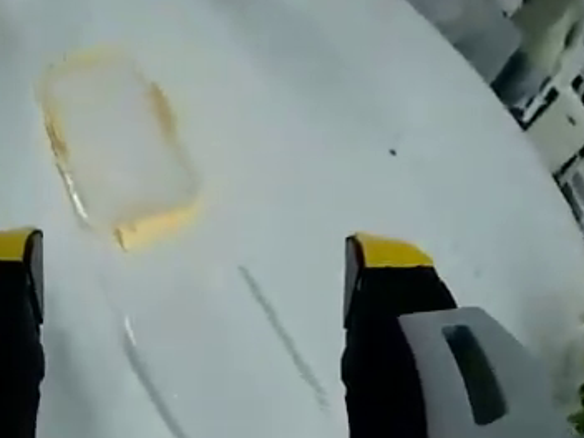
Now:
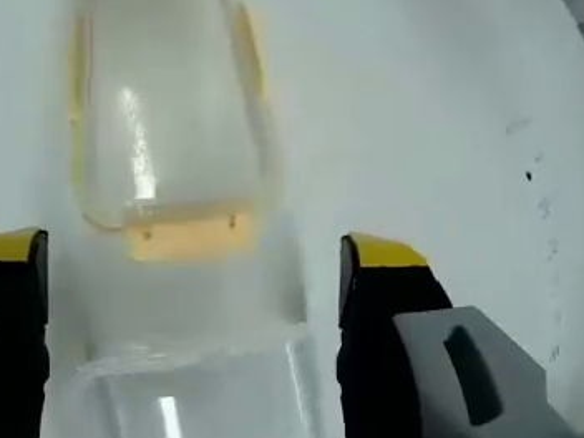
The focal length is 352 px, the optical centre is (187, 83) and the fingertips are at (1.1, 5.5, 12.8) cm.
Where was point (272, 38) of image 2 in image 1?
[178, 102]
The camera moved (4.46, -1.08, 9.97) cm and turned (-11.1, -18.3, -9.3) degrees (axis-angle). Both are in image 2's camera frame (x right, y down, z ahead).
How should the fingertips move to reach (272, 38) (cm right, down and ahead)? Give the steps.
In image 1: (178, 102)
Lens distortion: too large to triangulate
Depth ≈ 23.6 cm
Right of the camera ≈ 5.9 cm
Down from the camera ≈ -3.1 cm
From the fingertips = (right, down, depth) - fingertips = (5.9, -3.1, 23.6) - (1.1, 5.5, 12.8) = (4.8, -8.6, 10.8) cm
Between the fingers? no
